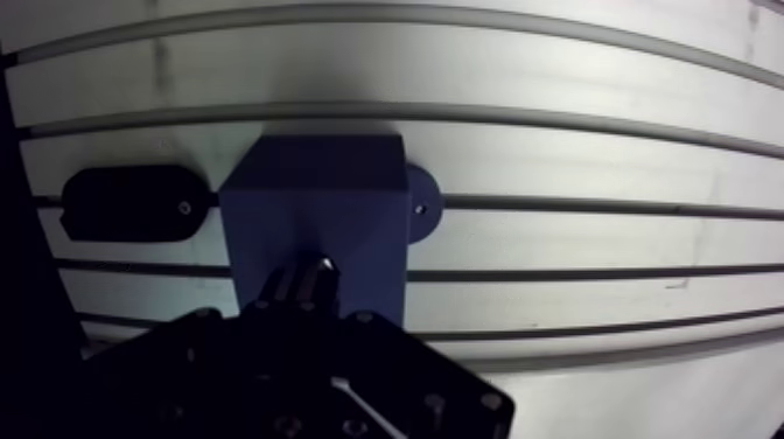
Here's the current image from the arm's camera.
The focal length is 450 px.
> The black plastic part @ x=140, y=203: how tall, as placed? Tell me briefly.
The black plastic part @ x=140, y=203 stands 1.6 centimetres high.
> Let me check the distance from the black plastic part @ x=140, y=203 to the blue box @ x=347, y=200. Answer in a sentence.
The direct distance between the black plastic part @ x=140, y=203 and the blue box @ x=347, y=200 works out to 14.1 centimetres.
